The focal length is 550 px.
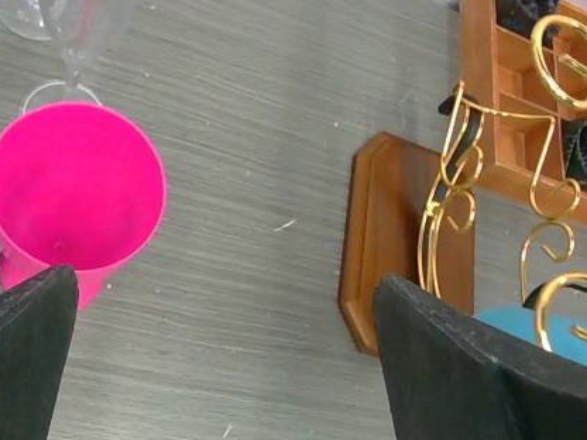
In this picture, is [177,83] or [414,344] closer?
[414,344]

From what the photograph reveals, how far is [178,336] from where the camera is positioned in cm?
40.9

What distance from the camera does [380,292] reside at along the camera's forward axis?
149mm

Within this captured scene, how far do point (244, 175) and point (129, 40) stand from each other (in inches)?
6.11

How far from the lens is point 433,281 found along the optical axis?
0.505 m

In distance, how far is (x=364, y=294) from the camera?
48.1 centimetres

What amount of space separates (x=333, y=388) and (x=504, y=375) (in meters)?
0.387

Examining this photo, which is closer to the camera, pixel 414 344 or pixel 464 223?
pixel 414 344

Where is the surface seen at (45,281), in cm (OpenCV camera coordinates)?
(-5.8, 1.5, 12.5)

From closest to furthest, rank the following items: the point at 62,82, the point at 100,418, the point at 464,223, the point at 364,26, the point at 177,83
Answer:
the point at 100,418
the point at 62,82
the point at 177,83
the point at 464,223
the point at 364,26

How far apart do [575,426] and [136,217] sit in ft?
0.865

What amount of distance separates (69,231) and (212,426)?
17.5 cm

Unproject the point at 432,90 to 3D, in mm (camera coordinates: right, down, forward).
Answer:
(148, -140, 615)

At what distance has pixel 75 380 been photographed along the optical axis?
14.45 inches

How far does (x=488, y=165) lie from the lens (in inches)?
22.09

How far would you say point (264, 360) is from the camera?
0.434m

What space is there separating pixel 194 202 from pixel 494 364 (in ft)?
1.244

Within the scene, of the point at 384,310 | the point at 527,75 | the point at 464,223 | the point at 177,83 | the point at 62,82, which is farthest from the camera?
the point at 527,75

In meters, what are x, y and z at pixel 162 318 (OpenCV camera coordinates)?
(-0.098, 0.074, 0.408)

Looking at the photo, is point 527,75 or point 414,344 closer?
point 414,344

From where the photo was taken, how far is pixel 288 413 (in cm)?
43.0

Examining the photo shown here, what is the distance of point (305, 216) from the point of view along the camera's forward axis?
1.615 ft

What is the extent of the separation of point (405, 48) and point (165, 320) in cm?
40.0
